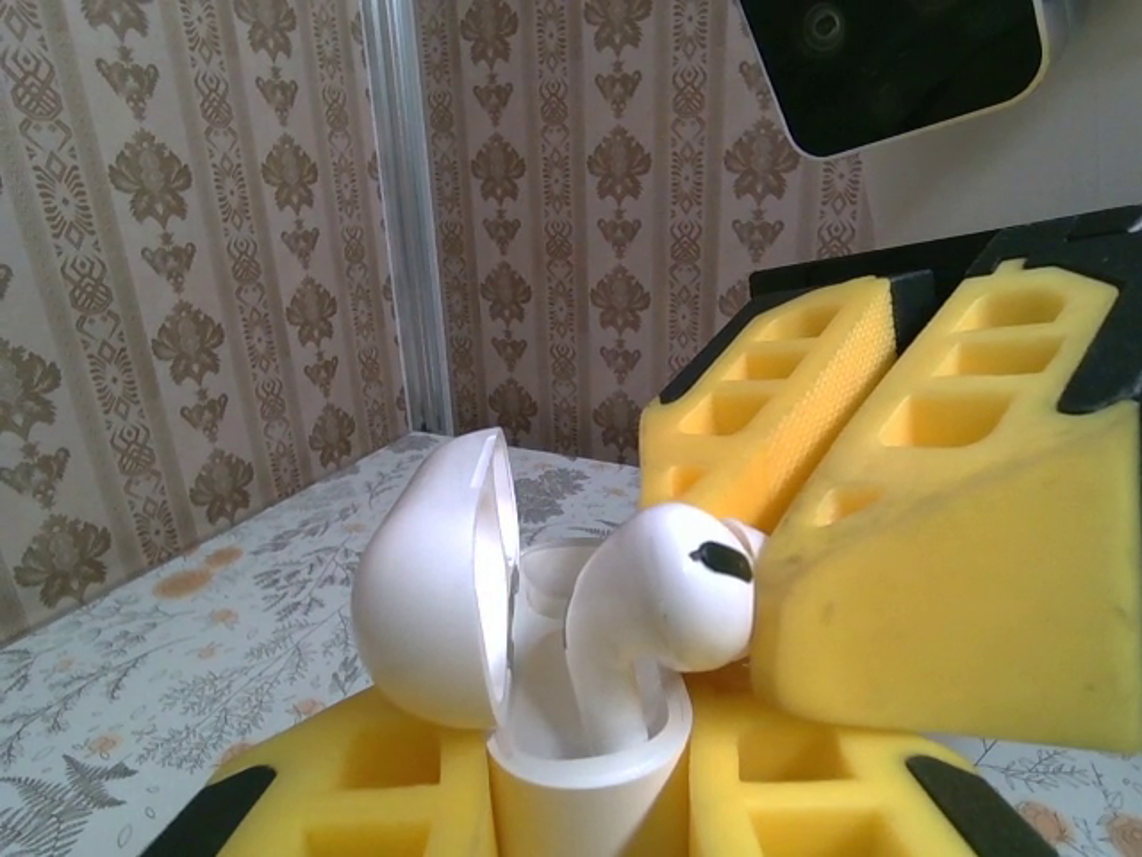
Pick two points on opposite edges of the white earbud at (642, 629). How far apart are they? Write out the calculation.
Actual size ~ 1.8 cm
Endpoints: (565, 620), (748, 642)
Size in pixels = sqrt((748 - 565)**2 + (642 - 620)**2) = 184 px
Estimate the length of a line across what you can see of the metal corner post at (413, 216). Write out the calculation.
Actual size ~ 5.3 cm
Endpoints: (386, 219), (432, 215)
Size in pixels = sqrt((432 - 386)**2 + (219 - 215)**2) = 46 px
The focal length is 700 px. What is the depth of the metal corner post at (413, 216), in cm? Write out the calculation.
Distance from the camera = focal length * actual size / size in pixels = 700 * 5.3 / 46 = 80.7 cm
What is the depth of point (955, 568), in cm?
6.1
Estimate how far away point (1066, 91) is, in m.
0.105
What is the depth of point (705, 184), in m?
0.657
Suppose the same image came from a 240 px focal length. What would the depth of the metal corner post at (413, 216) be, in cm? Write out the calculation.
Distance from the camera = focal length * actual size / size in pixels = 240 * 5.3 / 46 = 27.7 cm
